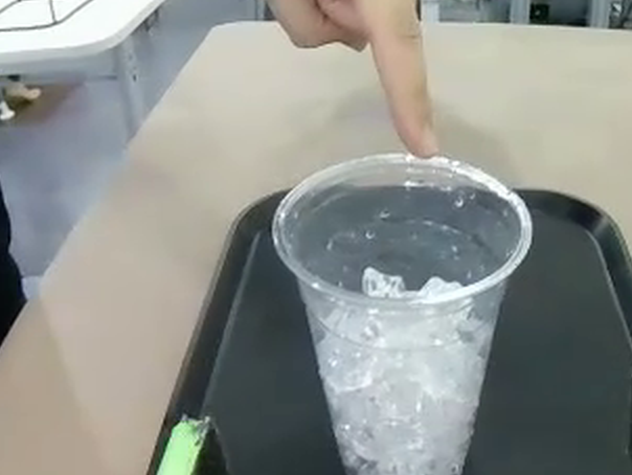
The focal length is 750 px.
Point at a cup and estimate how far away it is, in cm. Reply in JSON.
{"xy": [402, 319], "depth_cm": 25.2}
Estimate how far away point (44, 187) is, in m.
2.272
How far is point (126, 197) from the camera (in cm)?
55.5
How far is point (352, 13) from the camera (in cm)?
31.2
